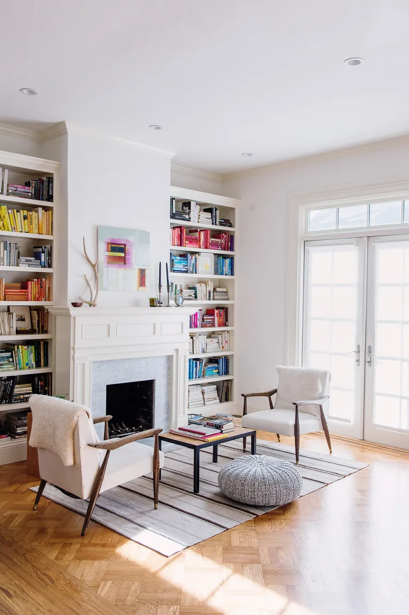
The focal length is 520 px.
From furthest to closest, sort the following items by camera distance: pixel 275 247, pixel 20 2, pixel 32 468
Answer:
1. pixel 275 247
2. pixel 32 468
3. pixel 20 2

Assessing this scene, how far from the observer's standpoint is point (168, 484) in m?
4.16

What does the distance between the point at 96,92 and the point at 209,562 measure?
3420mm

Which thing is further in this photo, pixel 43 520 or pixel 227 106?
pixel 227 106

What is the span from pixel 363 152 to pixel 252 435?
3.13m

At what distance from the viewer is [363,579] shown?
9.16ft

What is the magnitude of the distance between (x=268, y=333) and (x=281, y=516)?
2984mm

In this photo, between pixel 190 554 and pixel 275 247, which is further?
pixel 275 247

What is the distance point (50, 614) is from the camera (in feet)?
8.09

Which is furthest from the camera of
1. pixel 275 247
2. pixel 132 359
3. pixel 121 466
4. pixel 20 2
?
pixel 275 247

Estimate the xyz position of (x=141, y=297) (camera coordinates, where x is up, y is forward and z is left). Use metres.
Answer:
(0.11, 5.43, 0.65)

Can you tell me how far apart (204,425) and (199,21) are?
3042 mm

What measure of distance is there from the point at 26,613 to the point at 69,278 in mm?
2941

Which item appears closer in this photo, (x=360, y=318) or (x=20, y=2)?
(x=20, y=2)

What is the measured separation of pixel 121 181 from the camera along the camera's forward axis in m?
5.24

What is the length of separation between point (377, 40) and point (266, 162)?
9.92ft

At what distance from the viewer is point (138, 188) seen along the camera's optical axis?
17.7 feet

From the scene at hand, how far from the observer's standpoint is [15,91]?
4062 mm

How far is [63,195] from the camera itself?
4.86 meters

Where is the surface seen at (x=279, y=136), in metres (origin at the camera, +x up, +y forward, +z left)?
(1.69, 5.19, -0.75)

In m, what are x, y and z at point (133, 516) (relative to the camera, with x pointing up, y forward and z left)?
(-1.41, 3.55, 0.48)

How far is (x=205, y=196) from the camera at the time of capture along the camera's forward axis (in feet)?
20.6

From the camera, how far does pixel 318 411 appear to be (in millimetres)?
4980
